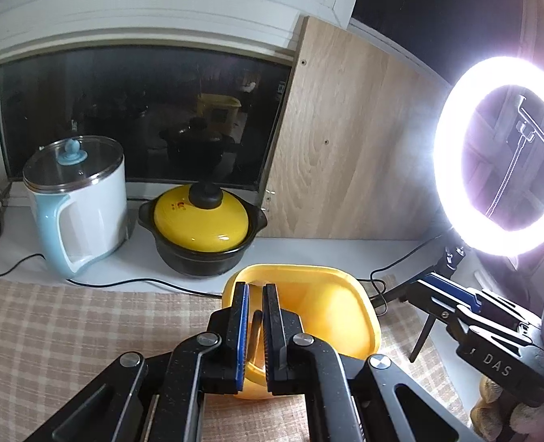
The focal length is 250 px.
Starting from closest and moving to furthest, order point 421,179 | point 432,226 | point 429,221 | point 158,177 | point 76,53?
point 76,53, point 158,177, point 421,179, point 429,221, point 432,226

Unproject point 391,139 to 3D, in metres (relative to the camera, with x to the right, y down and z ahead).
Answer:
(0.246, -0.167, 0.452)

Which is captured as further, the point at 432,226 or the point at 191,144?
the point at 432,226

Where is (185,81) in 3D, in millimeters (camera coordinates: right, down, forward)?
(-150, -251, 379)

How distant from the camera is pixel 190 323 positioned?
303 millimetres

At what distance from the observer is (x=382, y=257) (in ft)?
1.83

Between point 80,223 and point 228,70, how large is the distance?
350 mm

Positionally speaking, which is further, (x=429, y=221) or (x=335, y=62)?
(x=429, y=221)

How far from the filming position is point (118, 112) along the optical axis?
14.60 inches

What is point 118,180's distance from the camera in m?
0.30

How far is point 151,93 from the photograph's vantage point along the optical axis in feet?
1.22

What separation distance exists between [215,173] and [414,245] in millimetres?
588

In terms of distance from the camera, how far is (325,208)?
0.50m

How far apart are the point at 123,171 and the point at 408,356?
55.8 centimetres

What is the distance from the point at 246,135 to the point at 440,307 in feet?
1.48

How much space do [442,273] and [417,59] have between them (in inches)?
19.15

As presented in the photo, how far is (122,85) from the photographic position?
0.34 m

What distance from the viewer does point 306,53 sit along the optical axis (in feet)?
1.06

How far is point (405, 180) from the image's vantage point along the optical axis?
20.73 inches

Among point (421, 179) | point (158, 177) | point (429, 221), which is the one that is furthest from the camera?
point (429, 221)

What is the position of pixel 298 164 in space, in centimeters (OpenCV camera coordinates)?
(4.7, -9.8, 42.7)

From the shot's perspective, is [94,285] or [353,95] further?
[353,95]

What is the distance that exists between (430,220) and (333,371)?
75.1 cm
